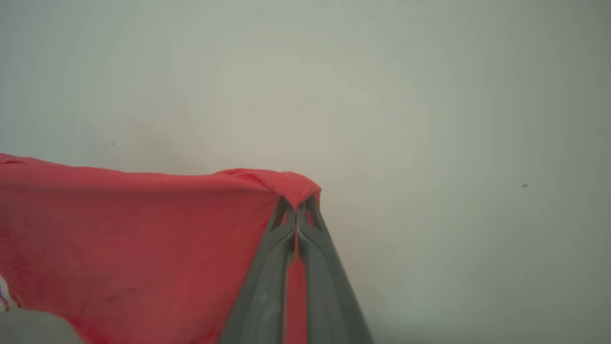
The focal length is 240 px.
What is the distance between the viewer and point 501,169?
0.264m

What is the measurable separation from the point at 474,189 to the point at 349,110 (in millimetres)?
183

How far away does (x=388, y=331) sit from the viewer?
447 millimetres

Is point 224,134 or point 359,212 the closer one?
point 359,212

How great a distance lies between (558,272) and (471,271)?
0.109 m

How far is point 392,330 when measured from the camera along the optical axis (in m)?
0.445

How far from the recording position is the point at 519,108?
0.766 ft

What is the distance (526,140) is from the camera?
0.244 metres

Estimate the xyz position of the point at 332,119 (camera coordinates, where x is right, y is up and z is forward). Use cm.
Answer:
(3.3, 9.6, 31.0)

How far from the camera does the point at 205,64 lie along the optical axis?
0.359 m

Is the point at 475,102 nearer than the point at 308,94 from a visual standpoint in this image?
Yes

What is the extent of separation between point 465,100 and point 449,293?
0.287m

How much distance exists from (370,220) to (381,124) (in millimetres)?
139

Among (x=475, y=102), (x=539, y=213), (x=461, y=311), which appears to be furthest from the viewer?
(x=461, y=311)

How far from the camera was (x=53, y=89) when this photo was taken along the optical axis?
460 millimetres

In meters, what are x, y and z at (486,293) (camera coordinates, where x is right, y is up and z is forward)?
(0.268, -0.153, 0.337)

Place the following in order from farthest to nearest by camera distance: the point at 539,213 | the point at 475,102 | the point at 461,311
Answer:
1. the point at 461,311
2. the point at 539,213
3. the point at 475,102

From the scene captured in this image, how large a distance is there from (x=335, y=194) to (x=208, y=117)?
0.846ft

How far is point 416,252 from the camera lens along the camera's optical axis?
13.57 inches

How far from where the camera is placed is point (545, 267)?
300mm

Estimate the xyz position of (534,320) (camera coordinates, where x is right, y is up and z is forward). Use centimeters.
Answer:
(34.8, -19.9, 33.4)

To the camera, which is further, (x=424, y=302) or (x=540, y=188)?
(x=424, y=302)

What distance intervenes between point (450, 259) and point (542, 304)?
0.501 ft
